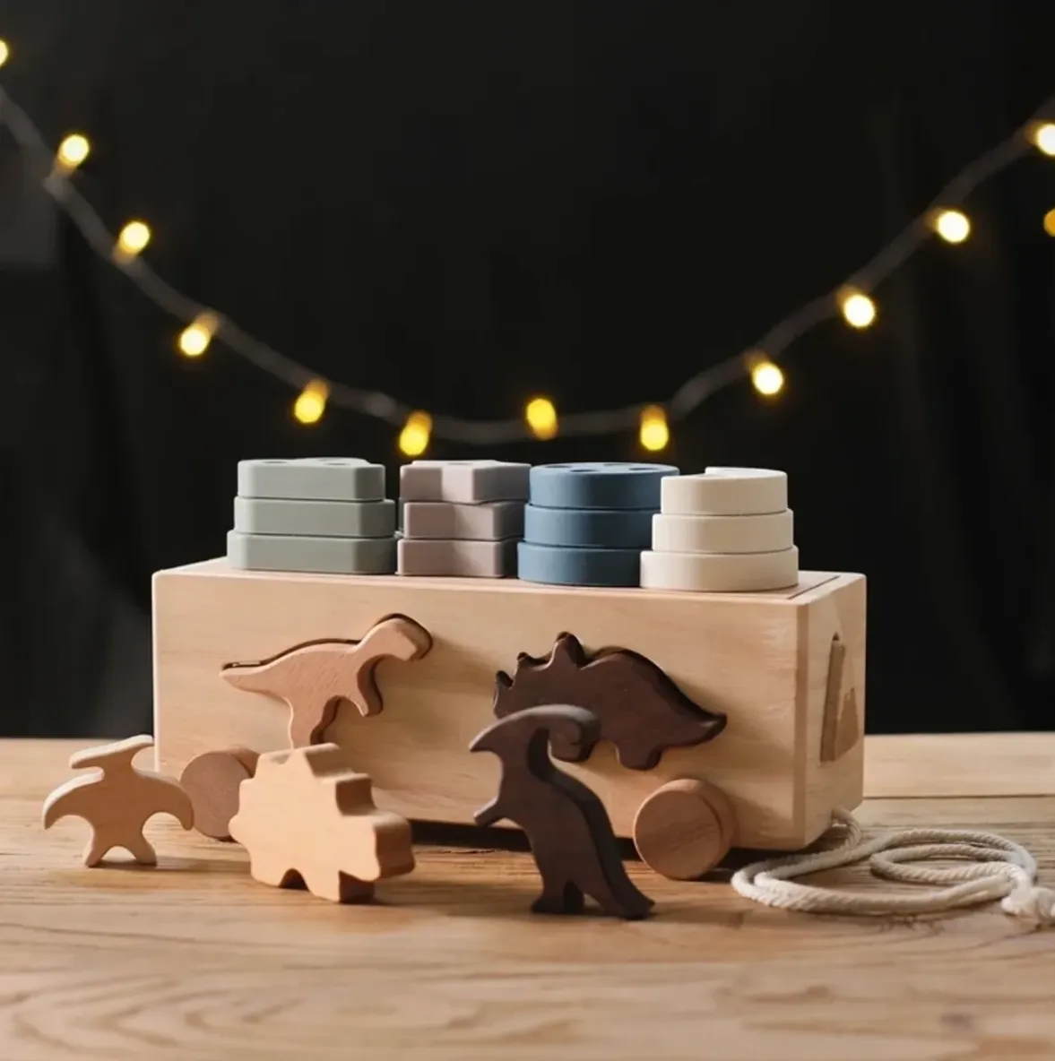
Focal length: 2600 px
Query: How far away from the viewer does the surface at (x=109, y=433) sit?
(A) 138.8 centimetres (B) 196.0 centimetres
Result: (A)
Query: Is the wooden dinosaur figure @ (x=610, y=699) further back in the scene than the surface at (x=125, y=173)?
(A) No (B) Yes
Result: (A)
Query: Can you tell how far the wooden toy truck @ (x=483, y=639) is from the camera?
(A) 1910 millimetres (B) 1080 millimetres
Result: (B)
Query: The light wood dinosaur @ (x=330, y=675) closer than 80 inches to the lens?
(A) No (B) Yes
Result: (B)
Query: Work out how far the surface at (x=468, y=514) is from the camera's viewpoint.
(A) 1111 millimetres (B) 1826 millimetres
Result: (A)
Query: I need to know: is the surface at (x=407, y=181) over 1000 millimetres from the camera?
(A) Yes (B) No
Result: (A)
